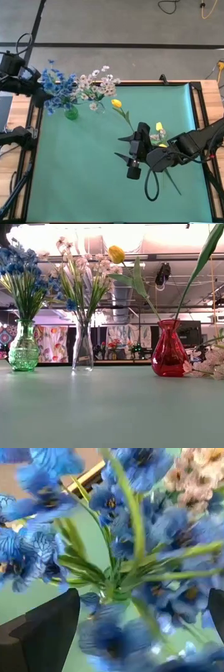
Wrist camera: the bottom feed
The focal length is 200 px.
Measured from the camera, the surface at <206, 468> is 6.7 inches away.
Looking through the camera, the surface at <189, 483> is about 7.1 inches away.
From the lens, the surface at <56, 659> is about 3.2 inches away.
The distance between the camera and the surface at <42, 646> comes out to 2.8 inches.
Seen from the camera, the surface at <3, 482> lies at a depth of 56.8 inches.
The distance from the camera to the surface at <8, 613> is 14.3 inches.
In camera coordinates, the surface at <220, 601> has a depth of 3.6 inches.
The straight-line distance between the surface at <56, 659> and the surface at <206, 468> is 7.2 inches.
